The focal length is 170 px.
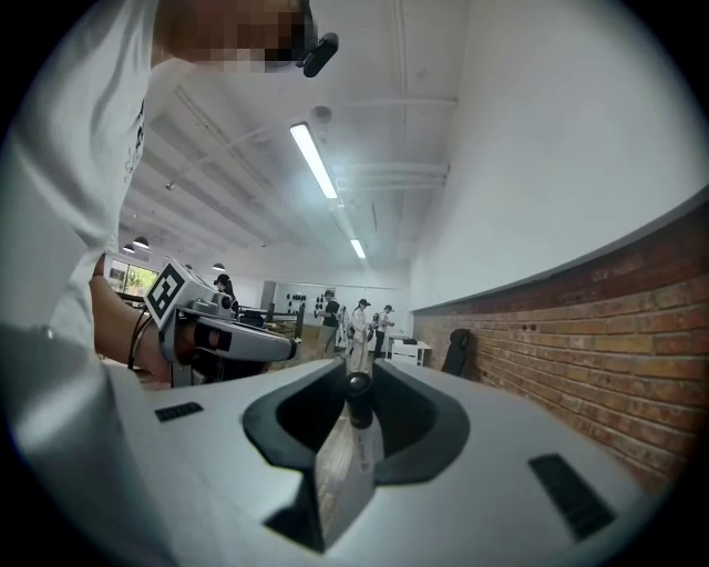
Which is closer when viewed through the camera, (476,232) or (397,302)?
(476,232)

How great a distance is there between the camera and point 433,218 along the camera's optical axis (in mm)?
2308

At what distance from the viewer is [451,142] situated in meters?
1.304

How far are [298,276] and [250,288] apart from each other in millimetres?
1846

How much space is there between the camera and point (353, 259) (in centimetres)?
512.1

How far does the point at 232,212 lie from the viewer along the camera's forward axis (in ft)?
11.495

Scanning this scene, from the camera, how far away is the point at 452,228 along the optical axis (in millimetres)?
1536

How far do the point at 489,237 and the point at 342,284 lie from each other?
441.0 centimetres

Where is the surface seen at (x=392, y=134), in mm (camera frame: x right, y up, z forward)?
(407, 1715, 1586)

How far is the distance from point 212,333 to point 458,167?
1917 millimetres

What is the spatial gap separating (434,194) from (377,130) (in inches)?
47.25

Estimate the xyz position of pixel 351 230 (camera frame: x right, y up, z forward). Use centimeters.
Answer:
(-12.9, 98.6, 328.6)

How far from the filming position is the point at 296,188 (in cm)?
282.0

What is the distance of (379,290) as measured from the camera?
4.981 meters

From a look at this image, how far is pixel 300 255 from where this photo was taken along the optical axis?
17.220ft

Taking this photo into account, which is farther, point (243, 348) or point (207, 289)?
point (207, 289)

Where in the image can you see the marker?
[359,411]
